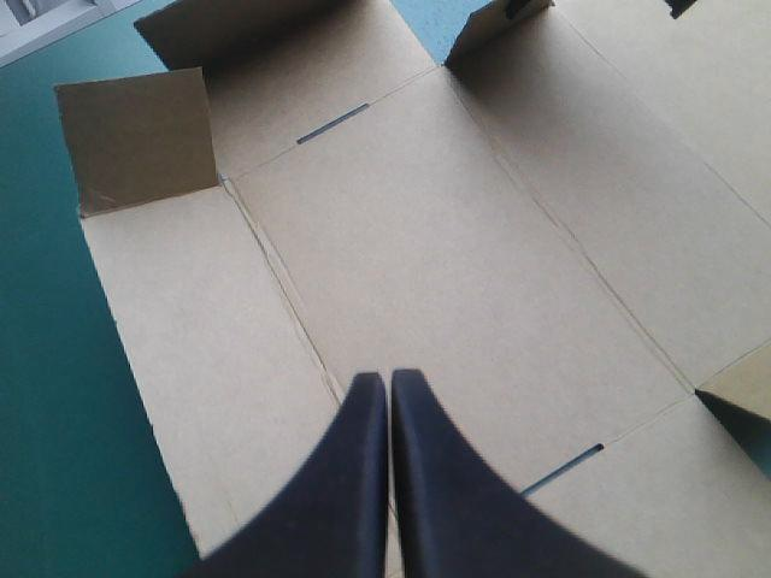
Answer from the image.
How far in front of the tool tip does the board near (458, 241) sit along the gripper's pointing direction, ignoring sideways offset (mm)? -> Approximately 288 mm.
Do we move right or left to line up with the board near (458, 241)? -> Right, as far as I can tell.
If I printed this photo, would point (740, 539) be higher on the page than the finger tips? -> No.
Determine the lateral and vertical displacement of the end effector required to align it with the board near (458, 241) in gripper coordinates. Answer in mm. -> You'd move 55 mm right and 62 mm down.
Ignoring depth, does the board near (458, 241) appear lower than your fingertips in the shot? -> No.
